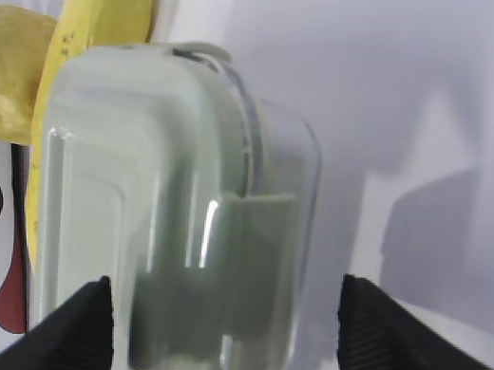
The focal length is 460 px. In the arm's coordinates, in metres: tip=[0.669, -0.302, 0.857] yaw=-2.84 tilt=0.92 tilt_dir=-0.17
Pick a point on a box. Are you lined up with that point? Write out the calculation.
Box: at (179, 238)
Where the gripper would land if it went straight down: (222, 308)
Gap right in the image ≈ 0.000 m
Gap up in the image ≈ 0.019 m
Image right, in the arm's axes = (cos(yaw), sin(yaw)) = (cos(-2.84), sin(-2.84)) = (-0.955, -0.297)
Image up, in the arm's axes = (-sin(yaw), cos(yaw)) = (0.297, -0.955)
Move = gap right · image right + gap up · image up = 0.000 · (-0.955, -0.297) + 0.019 · (0.297, -0.955) = (0.006, -0.018) m
Target = tip + move = (0.669, -0.302) + (0.006, -0.018) = (0.675, -0.320) m
Length of the move = √(0.006² + (-0.018)²) = 0.019 m
Lined up (within 0.02 m)? 0.019 < 0.02, so yes
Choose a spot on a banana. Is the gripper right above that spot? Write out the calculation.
Banana: at (103, 28)
Where the gripper would land if it went straight down: (222, 308)
Gap right in the image ≈ -0.097 m
Gap up in the image ≈ 0.098 m
Image right, in the arm's axes = (cos(yaw), sin(yaw)) = (cos(-2.84), sin(-2.84)) = (-0.955, -0.297)
Image up, in the arm's axes = (-sin(yaw), cos(yaw)) = (0.297, -0.955)
Move = gap right · image right + gap up · image up = -0.097 · (-0.955, -0.297) + 0.098 · (0.297, -0.955) = (0.122, -0.065) m
Target = tip + move = (0.669, -0.302) + (0.122, -0.065) = (0.791, -0.367) m
Length of the move = √(0.122² + (-0.065)²) = 0.138 m
Lined up (within 0.02 m)? 0.138 ≥ 0.02, so no
